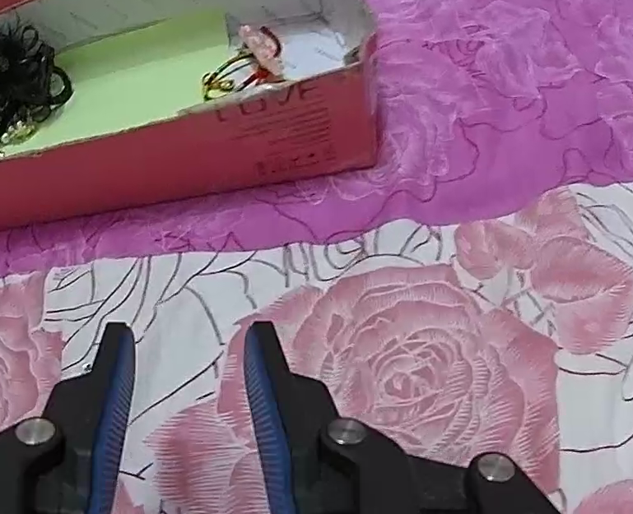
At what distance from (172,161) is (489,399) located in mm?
155

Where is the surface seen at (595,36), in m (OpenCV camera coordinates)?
(0.192, -0.132, 0.271)

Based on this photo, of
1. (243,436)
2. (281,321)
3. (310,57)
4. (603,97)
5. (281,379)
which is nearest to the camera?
(281,379)

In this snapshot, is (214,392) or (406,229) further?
(406,229)

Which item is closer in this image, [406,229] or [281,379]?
[281,379]

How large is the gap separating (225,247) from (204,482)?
9.7 cm

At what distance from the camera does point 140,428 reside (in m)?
0.16

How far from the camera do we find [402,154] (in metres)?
0.22

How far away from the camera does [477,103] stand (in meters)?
0.24

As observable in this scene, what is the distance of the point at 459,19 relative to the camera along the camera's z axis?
11.24 inches

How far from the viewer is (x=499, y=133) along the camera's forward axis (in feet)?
0.74

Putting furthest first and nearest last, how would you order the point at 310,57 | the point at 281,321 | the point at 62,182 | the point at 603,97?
the point at 310,57, the point at 603,97, the point at 62,182, the point at 281,321

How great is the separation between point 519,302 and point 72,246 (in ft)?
0.64

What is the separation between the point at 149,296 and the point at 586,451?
0.561 feet

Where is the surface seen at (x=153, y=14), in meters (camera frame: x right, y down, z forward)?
(-0.106, -0.167, 0.304)

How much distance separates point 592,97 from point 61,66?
1.151ft

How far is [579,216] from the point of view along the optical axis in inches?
7.41

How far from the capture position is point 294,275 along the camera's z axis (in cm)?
19.3

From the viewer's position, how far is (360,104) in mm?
201

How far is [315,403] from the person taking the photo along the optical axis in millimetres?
94

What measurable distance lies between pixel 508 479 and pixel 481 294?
0.11 m

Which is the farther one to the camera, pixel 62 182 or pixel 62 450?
pixel 62 182

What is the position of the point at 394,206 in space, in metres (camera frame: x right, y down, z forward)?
(0.033, -0.020, 0.207)
